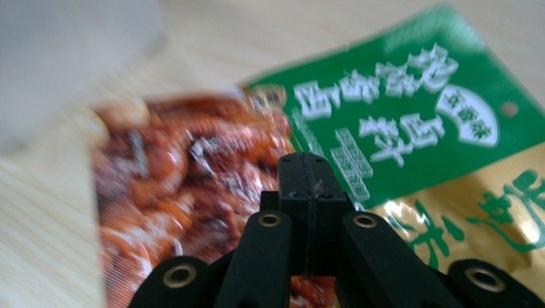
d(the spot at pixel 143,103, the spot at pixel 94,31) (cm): 4.4
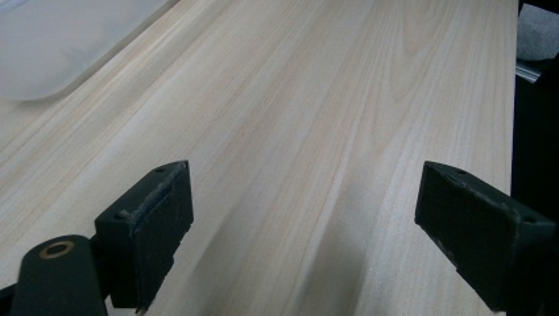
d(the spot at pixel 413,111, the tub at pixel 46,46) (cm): 18.4
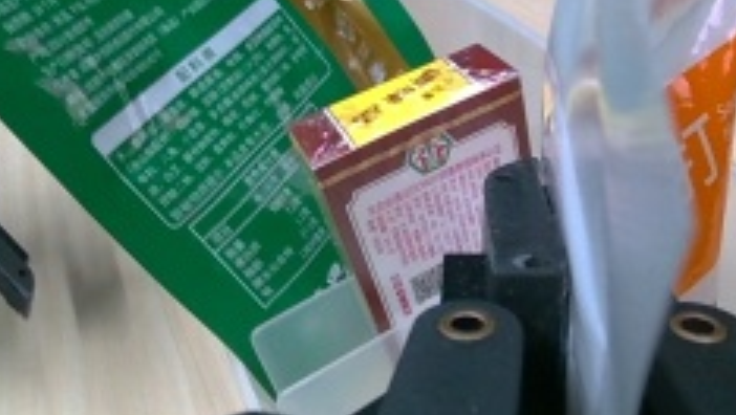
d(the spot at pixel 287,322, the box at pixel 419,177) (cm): 6.9
